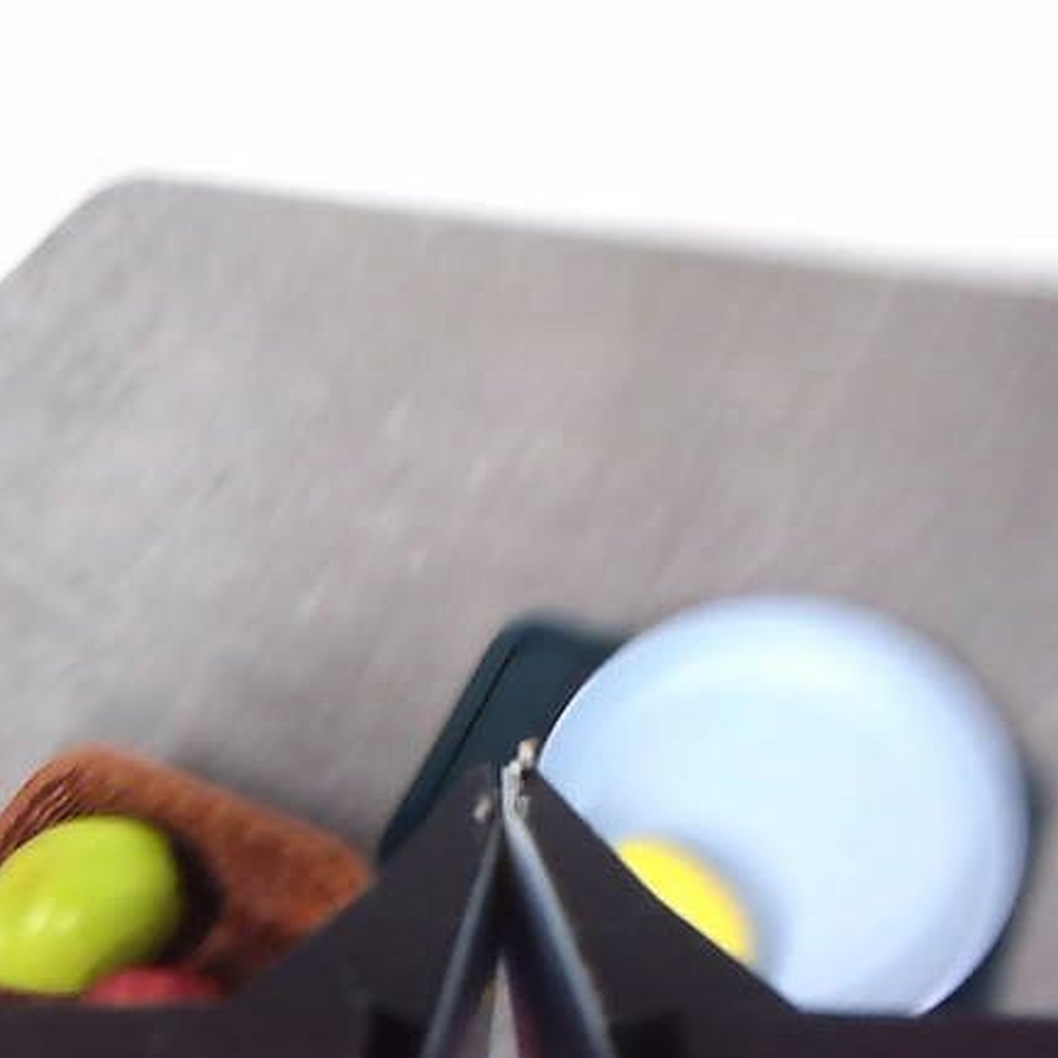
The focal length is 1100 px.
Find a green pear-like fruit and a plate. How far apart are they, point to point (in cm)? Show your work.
Green pear-like fruit: pixel (81, 903), depth ≈ 45.9 cm
Plate: pixel (803, 742), depth ≈ 48.5 cm
Difference in the image plane ≈ 31.4 cm
Depth difference = 48.5 - 45.9 = 2.6 cm
Distance = √(difference in the image plane² + depth difference²) = √(31.4² + 2.6²) = 31.5 cm
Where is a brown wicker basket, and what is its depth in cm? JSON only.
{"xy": [271, 876], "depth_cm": 48.5}
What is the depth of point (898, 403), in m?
0.600
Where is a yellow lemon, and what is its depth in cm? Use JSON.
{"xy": [676, 876], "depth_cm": 42.1}
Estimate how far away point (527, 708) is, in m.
0.541
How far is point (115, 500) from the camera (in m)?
0.713
